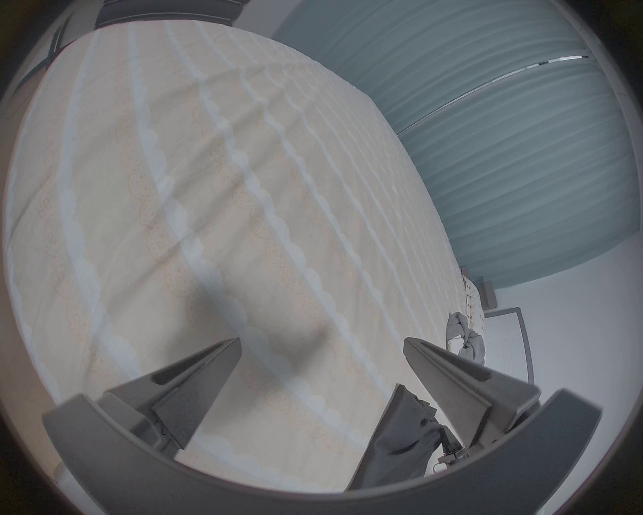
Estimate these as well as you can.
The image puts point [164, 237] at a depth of 9.0 cm.
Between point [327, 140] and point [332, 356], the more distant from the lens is point [327, 140].
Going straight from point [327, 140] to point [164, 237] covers 27.9 cm.
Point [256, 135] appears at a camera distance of 16.3 cm.
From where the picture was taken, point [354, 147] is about 33.5 cm away.
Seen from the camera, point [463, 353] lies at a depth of 39.0 cm.
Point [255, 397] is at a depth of 10.0 cm.
